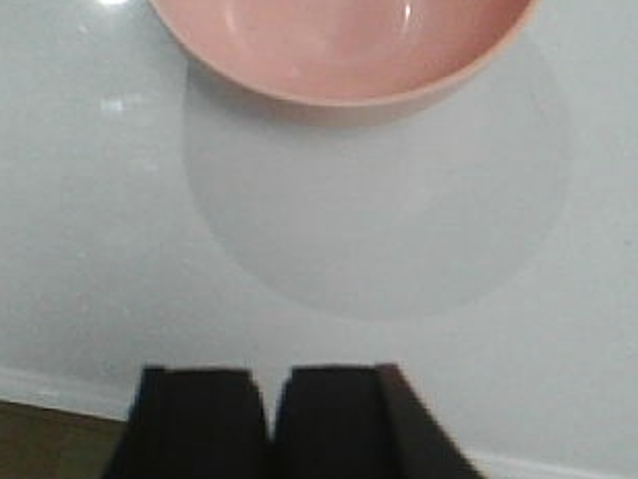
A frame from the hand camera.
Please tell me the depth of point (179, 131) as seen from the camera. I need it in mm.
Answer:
approx. 357 mm
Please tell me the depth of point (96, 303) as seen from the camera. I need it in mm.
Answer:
approx. 334 mm
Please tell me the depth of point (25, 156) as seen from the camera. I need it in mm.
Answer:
approx. 351 mm
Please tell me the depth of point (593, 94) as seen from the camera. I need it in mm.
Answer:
approx. 368 mm
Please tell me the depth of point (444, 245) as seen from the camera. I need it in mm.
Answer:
approx. 347 mm
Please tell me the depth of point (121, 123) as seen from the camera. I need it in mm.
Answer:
approx. 357 mm
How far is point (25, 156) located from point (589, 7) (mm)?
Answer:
approx. 212 mm
